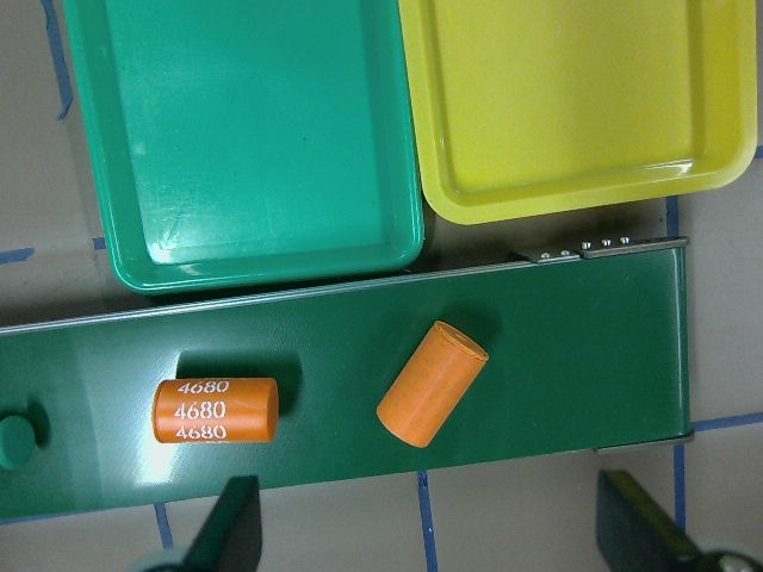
how far to the green-capped button from the fingertips
A) 549mm B) 382mm

B)

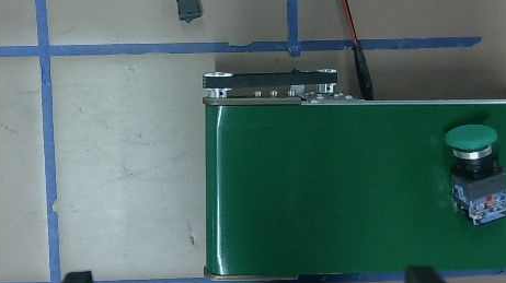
how far to the green-capped button from the fingertips
A) 187mm B) 106mm C) 332mm D) 60mm

C)

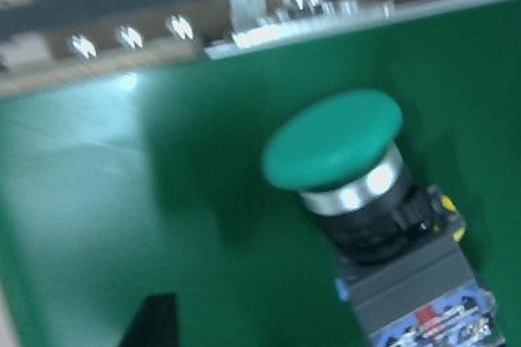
how far to the green-capped button from the fingertips
A) 204mm B) 44mm C) 95mm D) 440mm

B)

